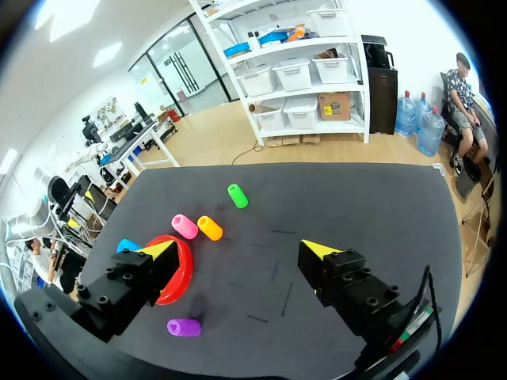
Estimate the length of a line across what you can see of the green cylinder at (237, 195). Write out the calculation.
True span ≈ 5.7 cm
Opposite edges: (231, 184), (244, 207)
Span in the image = √((244 - 231)² + (207 - 184)²) = 26 px
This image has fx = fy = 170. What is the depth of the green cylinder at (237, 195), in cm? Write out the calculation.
Distance from the camera = focal length × true span / span in the image = 170 × 5.7 / 26 = 37.3 cm
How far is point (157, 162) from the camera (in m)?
2.54
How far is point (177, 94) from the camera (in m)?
3.36
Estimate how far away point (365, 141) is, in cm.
122.8
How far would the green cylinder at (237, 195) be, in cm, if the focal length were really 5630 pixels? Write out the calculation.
Distance from the camera = focal length × true span / span in the image = 5630 × 5.7 / 26 = 1234.3 cm
